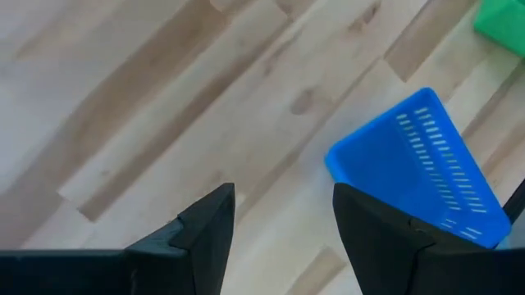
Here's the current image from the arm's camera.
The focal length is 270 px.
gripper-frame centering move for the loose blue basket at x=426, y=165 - right: 162 mm; down: 55 mm
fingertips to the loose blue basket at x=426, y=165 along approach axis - 162 mm
